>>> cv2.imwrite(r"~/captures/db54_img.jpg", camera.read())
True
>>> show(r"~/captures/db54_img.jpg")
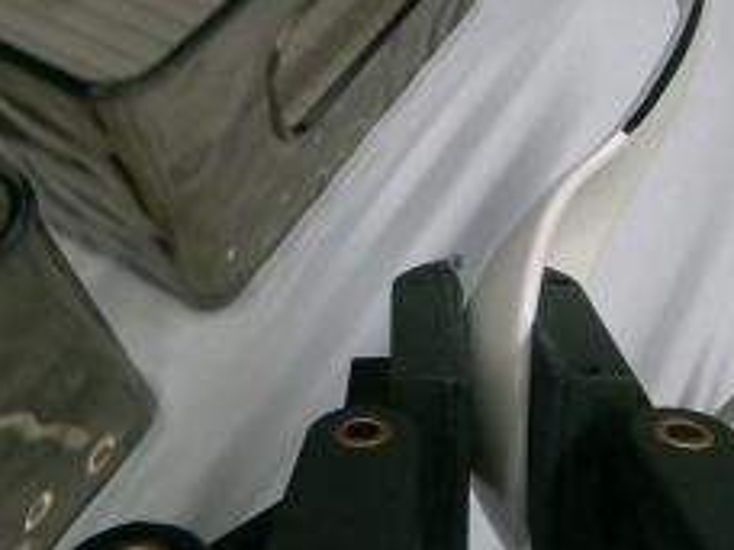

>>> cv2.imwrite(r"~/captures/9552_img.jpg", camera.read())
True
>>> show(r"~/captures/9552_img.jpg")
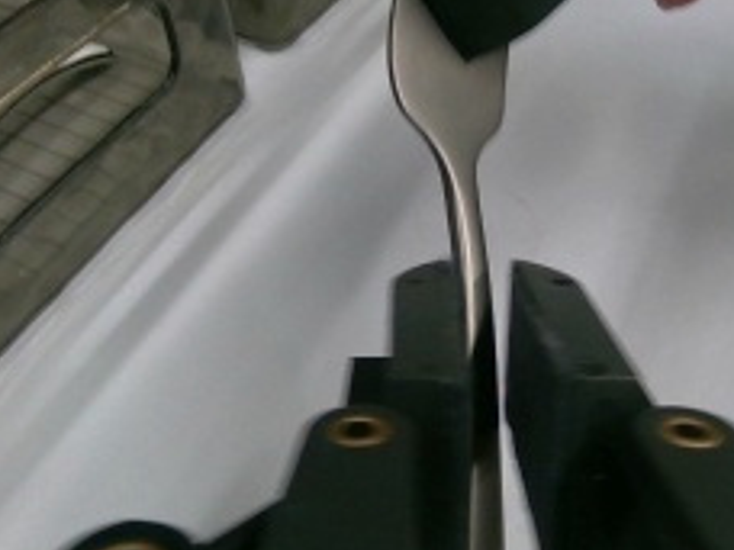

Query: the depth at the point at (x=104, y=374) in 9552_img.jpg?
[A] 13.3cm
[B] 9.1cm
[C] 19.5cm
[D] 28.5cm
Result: [C]
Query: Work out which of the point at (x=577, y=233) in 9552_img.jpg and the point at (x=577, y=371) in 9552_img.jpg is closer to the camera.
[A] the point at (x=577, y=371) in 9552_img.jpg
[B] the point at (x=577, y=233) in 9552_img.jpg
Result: [A]
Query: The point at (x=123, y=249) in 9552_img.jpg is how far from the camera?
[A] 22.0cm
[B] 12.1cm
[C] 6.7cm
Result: [A]
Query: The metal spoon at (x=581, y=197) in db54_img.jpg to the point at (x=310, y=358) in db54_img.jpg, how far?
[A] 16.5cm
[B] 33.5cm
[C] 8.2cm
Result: [C]
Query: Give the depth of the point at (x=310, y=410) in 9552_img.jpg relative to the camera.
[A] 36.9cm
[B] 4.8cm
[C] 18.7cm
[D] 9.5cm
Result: [C]
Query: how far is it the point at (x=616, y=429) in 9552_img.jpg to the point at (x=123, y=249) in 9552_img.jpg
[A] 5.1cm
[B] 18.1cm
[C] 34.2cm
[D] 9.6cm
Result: [B]
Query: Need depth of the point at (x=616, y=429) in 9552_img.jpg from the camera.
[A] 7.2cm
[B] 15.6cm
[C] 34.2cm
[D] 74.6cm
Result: [A]
